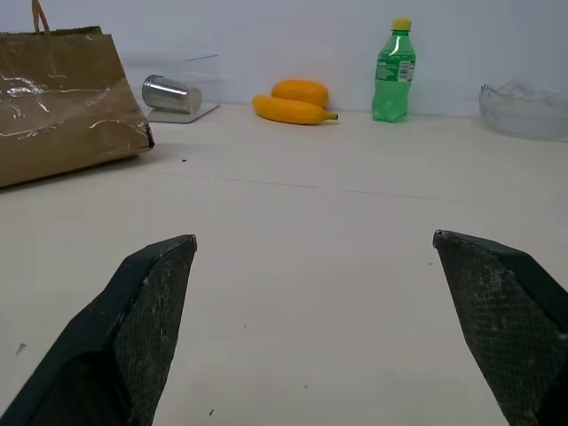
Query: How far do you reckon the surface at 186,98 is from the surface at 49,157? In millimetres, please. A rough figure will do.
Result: 319 mm
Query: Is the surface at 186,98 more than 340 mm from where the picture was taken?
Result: Yes
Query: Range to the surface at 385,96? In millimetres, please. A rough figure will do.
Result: 588 mm
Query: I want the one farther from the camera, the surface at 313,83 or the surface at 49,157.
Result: The surface at 313,83
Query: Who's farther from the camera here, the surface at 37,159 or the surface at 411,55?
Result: The surface at 411,55
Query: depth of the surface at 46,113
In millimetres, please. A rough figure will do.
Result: 335 mm
